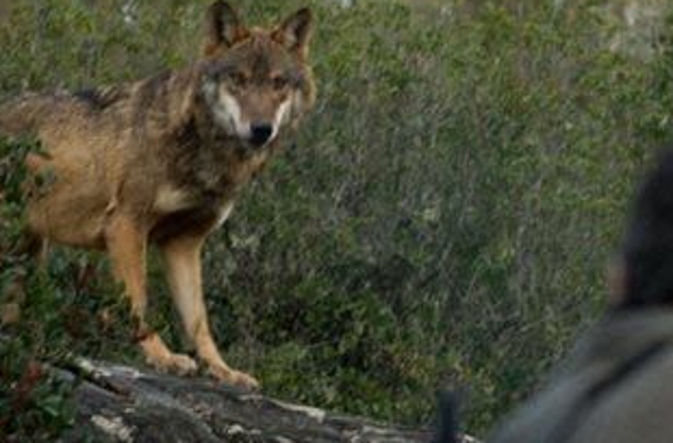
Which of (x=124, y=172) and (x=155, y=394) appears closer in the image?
(x=155, y=394)

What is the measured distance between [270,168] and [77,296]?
7.23 meters

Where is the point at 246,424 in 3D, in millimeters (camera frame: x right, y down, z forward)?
(-301, 679, 8780)

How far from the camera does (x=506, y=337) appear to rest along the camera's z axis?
13.2 metres

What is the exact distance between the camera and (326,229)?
13.0 metres

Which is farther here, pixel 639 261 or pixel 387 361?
pixel 387 361

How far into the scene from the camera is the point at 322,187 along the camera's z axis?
13820mm

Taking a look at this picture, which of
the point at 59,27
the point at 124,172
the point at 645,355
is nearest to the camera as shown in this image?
the point at 645,355

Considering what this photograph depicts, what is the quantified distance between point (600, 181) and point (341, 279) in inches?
69.9

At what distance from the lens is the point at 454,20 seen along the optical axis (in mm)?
16819

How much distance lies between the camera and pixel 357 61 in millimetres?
14168

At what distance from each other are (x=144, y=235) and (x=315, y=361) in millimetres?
1032

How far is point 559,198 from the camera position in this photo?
13.6 m

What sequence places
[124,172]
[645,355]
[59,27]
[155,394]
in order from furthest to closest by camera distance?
[59,27], [124,172], [155,394], [645,355]

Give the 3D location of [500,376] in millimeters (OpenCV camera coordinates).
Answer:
(798, 756, 12759)

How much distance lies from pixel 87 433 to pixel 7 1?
9.18m

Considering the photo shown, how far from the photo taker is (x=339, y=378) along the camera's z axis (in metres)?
11.6

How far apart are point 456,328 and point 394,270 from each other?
464mm

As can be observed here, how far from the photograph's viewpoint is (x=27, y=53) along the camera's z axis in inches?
563

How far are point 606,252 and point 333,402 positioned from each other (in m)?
2.82

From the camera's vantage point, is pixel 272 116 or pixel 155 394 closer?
pixel 155 394

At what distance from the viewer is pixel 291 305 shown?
41.5 ft

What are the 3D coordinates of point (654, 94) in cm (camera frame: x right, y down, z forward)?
(172, -69, 1414)
